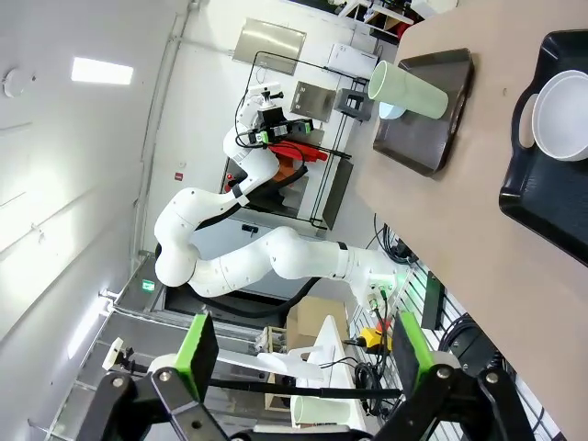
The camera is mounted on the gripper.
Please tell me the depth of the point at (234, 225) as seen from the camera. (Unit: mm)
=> 4375 mm
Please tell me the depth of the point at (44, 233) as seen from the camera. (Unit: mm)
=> 1923 mm
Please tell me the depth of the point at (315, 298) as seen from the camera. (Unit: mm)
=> 3169 mm
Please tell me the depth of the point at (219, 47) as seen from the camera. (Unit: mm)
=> 3779 mm
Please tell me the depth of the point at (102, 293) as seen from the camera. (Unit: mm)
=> 3232 mm
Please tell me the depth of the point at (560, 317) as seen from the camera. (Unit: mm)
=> 294 mm
